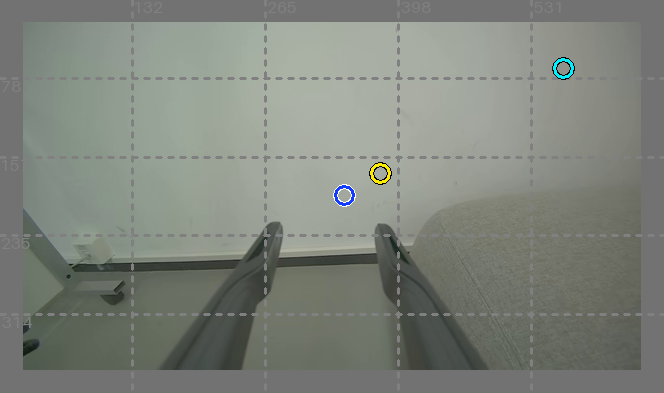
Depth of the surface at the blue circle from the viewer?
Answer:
Approximately 633 millimetres.
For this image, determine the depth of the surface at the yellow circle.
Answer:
Approximately 593 millimetres.
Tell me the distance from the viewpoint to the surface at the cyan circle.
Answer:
Approximately 441 millimetres.
